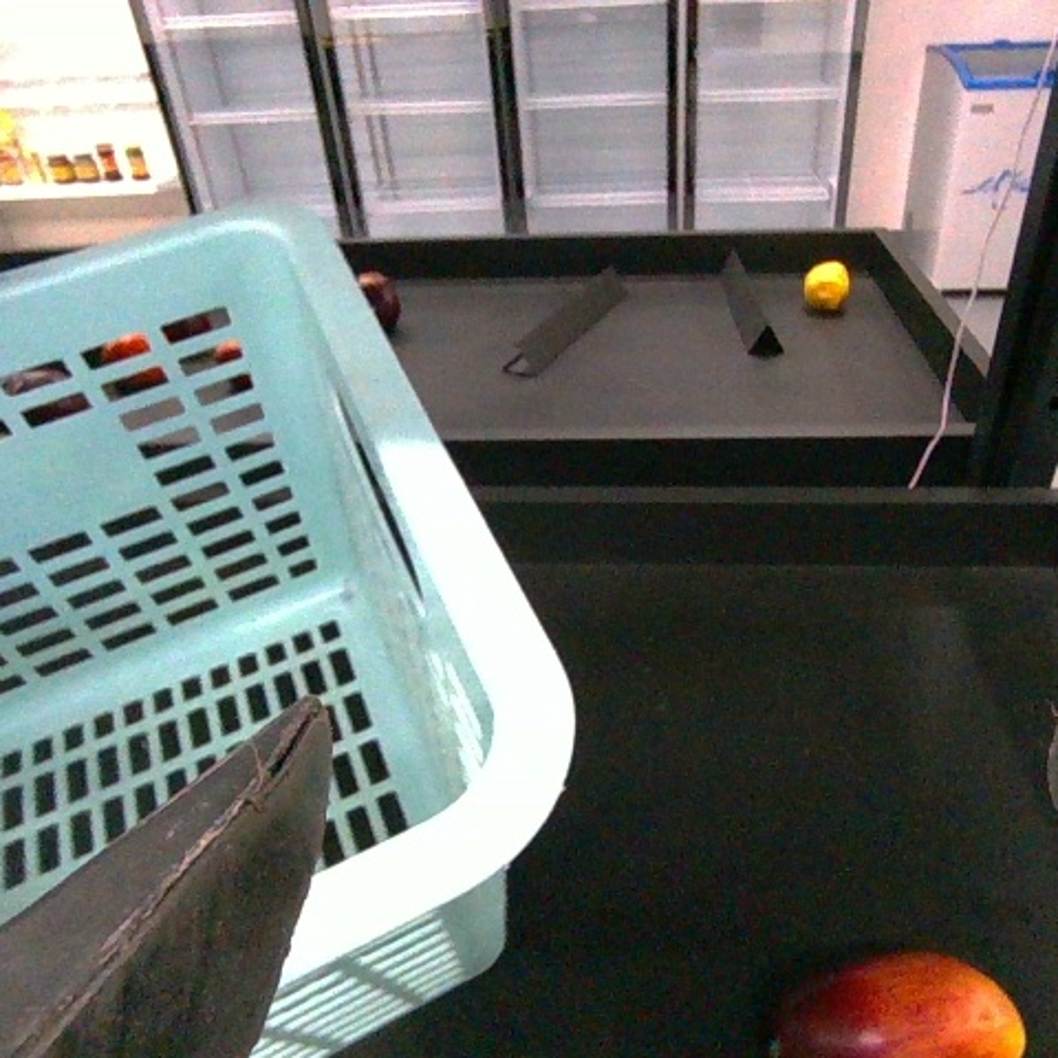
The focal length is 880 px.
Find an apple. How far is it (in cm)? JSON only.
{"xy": [898, 1017], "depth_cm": 40.7}
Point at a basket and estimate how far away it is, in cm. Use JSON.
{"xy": [175, 574], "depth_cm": 39.6}
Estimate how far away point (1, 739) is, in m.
0.40
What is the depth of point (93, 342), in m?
0.33
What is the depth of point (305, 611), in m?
0.44
